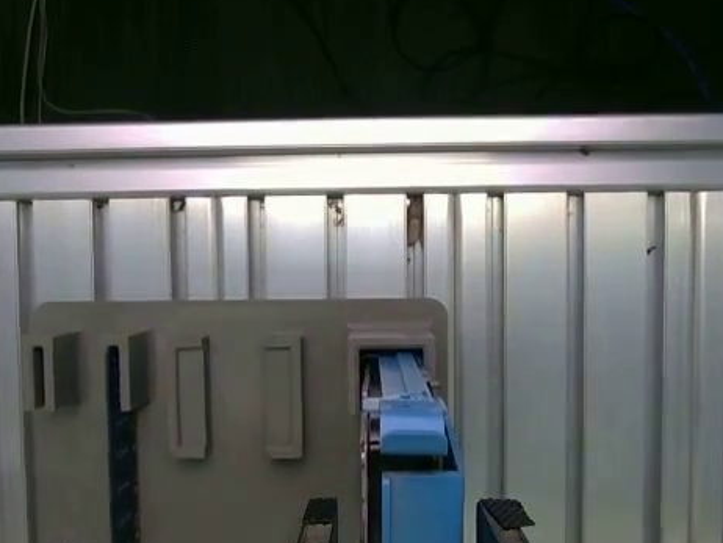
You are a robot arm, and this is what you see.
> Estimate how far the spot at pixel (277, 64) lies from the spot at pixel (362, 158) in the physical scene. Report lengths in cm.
90.6
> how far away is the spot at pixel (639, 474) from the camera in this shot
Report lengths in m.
0.309
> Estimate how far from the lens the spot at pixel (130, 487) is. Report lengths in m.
0.300
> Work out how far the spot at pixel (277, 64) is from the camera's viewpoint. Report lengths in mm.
1146
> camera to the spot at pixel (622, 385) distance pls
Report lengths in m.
0.309
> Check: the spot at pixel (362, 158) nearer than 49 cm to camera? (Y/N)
Y.
